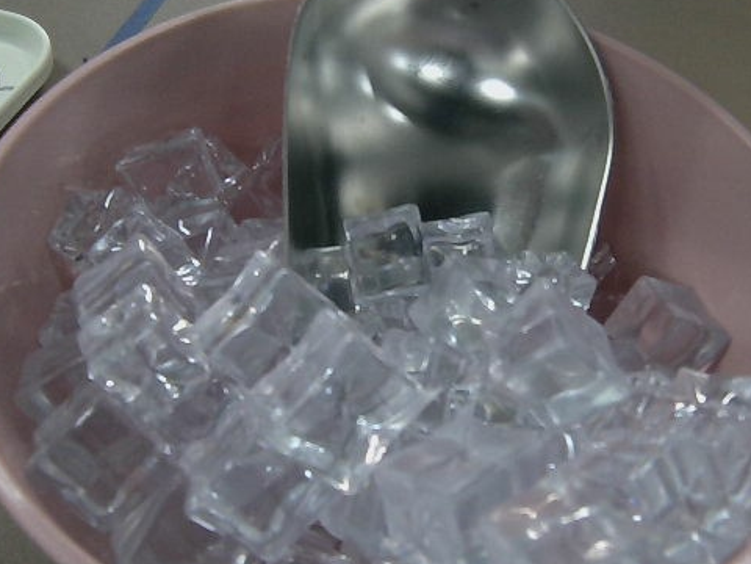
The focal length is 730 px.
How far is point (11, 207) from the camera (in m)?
0.17
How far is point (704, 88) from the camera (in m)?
0.38
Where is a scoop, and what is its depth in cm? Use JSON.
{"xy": [446, 90], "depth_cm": 22.3}
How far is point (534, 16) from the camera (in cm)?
21.8
